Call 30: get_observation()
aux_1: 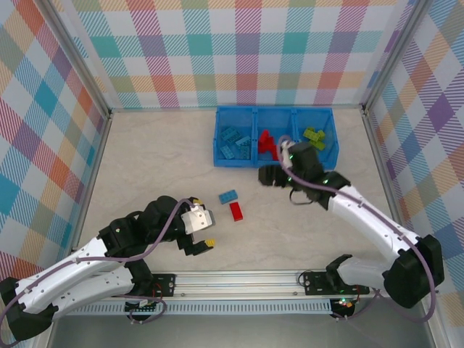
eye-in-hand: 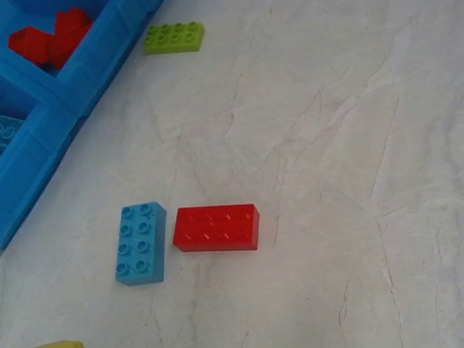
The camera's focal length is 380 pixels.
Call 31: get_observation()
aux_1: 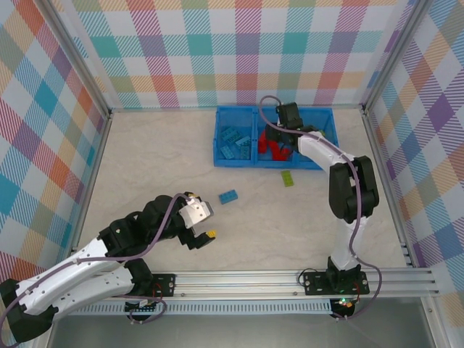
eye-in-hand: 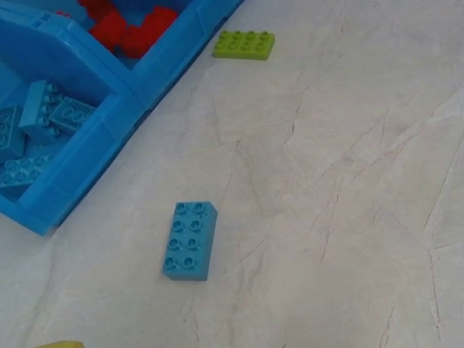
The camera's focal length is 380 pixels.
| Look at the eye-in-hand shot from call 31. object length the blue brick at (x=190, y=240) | 64 millimeters |
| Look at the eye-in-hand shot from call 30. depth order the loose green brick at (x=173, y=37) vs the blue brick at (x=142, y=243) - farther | the loose green brick |
